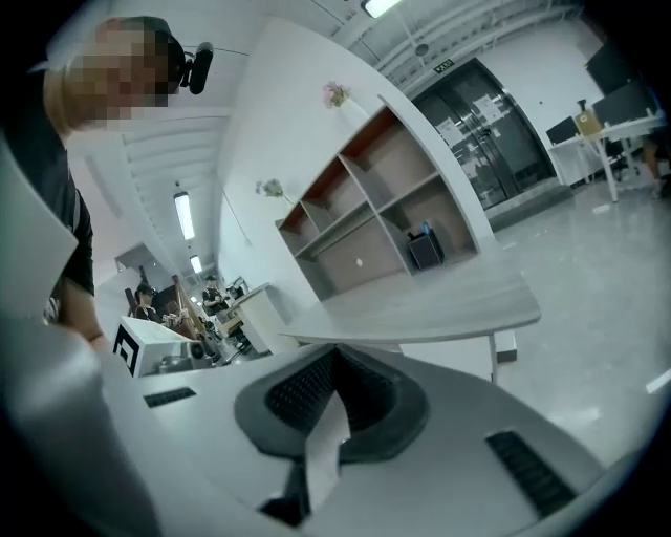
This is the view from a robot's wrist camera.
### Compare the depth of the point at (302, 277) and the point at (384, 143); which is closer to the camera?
the point at (384, 143)

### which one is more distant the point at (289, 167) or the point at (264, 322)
the point at (264, 322)

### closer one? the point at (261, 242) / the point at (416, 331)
the point at (416, 331)

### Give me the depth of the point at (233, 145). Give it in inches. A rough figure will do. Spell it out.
forty inches

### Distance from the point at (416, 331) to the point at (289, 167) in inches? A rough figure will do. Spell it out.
thirty-six inches

